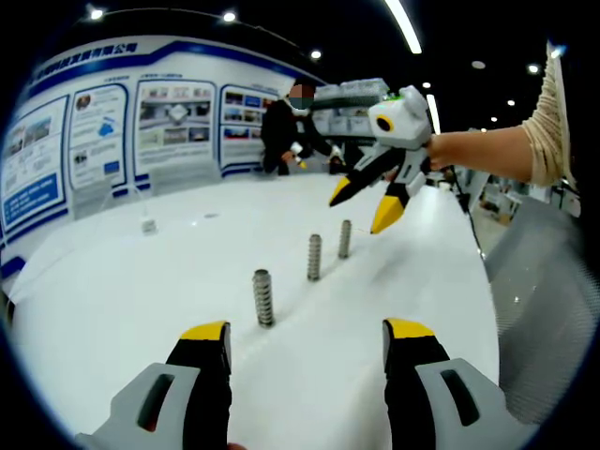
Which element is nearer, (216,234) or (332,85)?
(216,234)

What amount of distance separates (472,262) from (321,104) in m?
2.973

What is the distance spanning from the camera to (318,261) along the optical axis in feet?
0.766

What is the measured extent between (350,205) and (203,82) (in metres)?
2.211

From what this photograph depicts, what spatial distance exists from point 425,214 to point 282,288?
54.7 centimetres

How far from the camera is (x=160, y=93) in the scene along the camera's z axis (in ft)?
4.093

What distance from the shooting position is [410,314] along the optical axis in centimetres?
17.9

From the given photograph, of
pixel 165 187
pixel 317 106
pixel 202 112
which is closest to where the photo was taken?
pixel 165 187

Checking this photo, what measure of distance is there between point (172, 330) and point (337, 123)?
9.351ft

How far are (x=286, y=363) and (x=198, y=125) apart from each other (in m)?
2.294

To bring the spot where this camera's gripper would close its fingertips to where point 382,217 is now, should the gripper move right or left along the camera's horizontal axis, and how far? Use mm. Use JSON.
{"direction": "right", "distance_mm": 84}

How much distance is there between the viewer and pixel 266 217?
1.562 feet

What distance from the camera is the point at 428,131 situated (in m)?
0.207

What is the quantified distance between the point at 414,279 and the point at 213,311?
0.257 meters

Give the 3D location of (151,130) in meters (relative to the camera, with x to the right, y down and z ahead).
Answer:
(-1.491, -0.976, 1.344)

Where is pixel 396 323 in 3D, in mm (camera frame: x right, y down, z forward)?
(52, 52, 94)

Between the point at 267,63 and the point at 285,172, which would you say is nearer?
the point at 285,172

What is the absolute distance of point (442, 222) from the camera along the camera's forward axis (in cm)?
48.4

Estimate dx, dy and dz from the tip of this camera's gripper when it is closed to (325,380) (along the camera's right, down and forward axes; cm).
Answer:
(1.3, 5.4, 0.2)

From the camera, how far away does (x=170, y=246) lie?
30.9cm

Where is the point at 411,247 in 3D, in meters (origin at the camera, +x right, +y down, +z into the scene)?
(0.204, 0.032, 0.336)

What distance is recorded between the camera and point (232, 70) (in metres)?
1.728

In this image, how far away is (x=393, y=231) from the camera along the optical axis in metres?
0.410

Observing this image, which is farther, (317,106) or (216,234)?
(317,106)

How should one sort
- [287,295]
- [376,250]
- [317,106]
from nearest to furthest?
1. [287,295]
2. [376,250]
3. [317,106]

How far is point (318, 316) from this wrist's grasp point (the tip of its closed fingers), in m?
0.076

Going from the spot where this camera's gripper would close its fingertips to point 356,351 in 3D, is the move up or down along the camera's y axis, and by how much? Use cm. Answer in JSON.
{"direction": "down", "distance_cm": 4.5}
